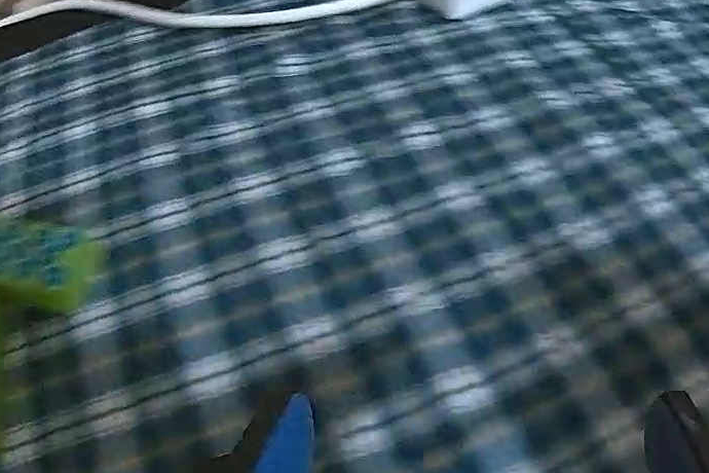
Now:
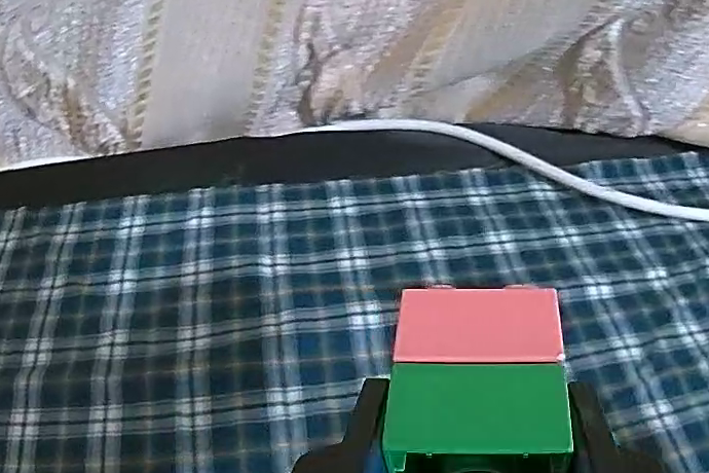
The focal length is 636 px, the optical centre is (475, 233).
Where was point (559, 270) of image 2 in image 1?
[121, 99]
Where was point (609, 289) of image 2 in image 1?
[162, 105]
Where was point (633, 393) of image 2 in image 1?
[148, 196]
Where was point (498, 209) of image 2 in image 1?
[89, 59]
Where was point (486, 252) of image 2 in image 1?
[62, 99]
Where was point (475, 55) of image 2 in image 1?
out of view
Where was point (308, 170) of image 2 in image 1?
out of view
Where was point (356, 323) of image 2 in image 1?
out of view
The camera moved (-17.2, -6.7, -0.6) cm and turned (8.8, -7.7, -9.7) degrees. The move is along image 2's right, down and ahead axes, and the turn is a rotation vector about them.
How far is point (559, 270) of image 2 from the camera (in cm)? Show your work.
Same point in image 1: (121, 99)
Lens distortion: too large to triangulate
Depth by eye ≈ 31.8 cm
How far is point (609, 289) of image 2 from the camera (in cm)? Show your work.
Same point in image 1: (162, 105)
Lens distortion: too large to triangulate
Depth by eye ≈ 31.2 cm
